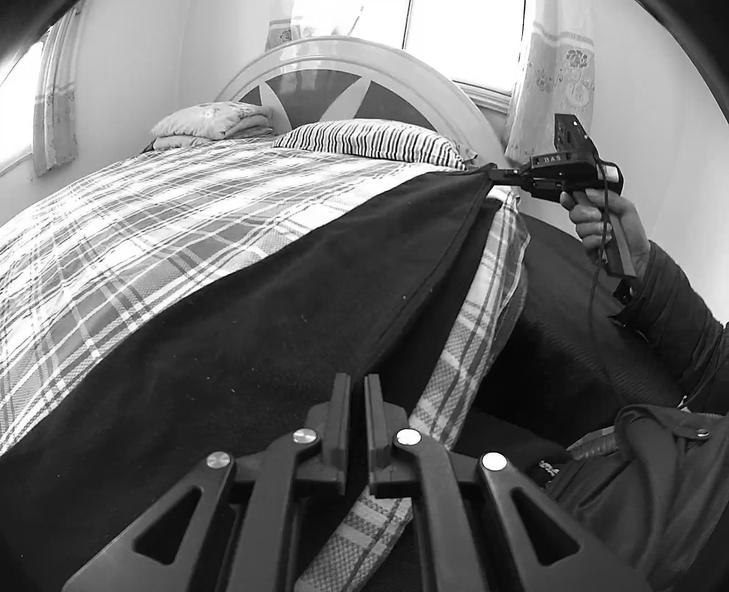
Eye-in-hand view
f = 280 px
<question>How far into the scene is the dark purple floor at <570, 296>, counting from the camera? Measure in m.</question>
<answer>0.284m</answer>
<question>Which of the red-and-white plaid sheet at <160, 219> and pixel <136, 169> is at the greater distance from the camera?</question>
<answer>pixel <136, 169></answer>
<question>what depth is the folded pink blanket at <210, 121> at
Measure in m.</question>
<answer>0.869m</answer>
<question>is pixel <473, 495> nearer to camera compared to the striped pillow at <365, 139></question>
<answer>yep</answer>
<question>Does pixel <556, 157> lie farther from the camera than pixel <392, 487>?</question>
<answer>yep</answer>
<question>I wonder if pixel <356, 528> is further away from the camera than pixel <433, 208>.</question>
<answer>nope</answer>
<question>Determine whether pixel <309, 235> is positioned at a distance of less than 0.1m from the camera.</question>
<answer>nope</answer>
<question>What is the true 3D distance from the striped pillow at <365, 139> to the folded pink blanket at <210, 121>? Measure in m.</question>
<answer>0.733m</answer>
